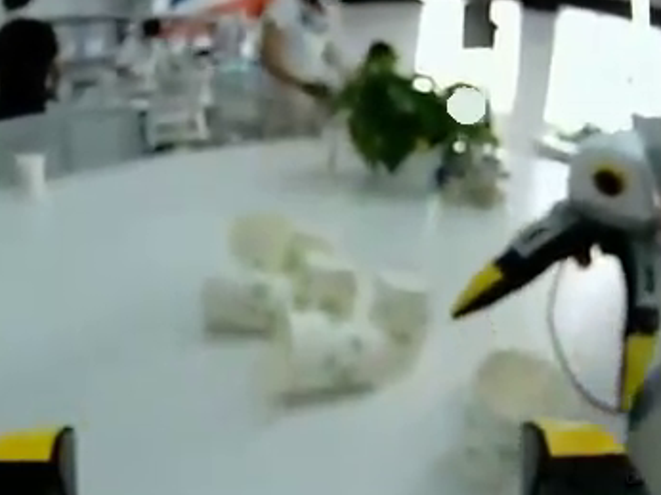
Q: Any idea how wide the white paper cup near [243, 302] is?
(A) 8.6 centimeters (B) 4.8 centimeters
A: (A)
